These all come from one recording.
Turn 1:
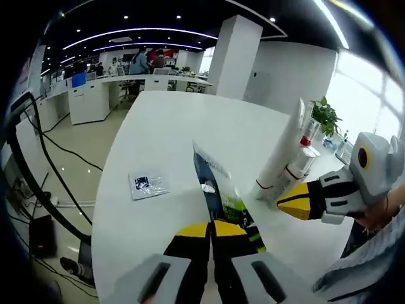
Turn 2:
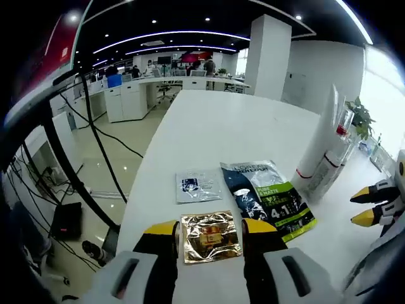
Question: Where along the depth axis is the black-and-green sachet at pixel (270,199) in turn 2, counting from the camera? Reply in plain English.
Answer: The distance between the lens and the black-and-green sachet at pixel (270,199) in turn 2 is 18 centimetres.

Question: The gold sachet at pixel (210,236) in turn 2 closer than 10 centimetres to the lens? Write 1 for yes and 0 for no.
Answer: 0

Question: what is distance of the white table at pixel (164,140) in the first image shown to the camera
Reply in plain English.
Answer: Relative to the camera, the white table at pixel (164,140) in the first image shown sits at a depth of 31 centimetres.

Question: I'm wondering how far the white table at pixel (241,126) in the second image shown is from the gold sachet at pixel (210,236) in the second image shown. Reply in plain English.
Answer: In the real scene, the gold sachet at pixel (210,236) in the second image shown and the white table at pixel (241,126) in the second image shown are separated by 33 centimetres, point to point.

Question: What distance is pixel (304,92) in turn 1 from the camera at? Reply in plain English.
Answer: From the look of it, pixel (304,92) in turn 1 is 177 centimetres from the camera.

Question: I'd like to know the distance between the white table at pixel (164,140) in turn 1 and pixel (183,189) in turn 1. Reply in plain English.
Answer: Measured point to point, the white table at pixel (164,140) in turn 1 and pixel (183,189) in turn 1 are 15 centimetres apart.

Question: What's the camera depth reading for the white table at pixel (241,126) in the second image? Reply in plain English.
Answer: Measured from the camera, the white table at pixel (241,126) in the second image is 39 centimetres away.

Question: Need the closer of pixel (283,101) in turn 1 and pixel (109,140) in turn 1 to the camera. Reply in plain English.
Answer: Out of pixel (283,101) in turn 1 and pixel (109,140) in turn 1, closest to the camera is pixel (109,140) in turn 1.

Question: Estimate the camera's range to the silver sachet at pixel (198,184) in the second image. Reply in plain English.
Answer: The scene depth at the silver sachet at pixel (198,184) in the second image is 20 centimetres.

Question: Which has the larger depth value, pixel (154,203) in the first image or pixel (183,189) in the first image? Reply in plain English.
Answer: Of pixel (154,203) in the first image and pixel (183,189) in the first image, the one sitting further away is pixel (183,189) in the first image.

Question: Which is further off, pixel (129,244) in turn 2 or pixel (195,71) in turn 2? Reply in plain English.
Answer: Of pixel (129,244) in turn 2 and pixel (195,71) in turn 2, the one farther from the camera is pixel (195,71) in turn 2.

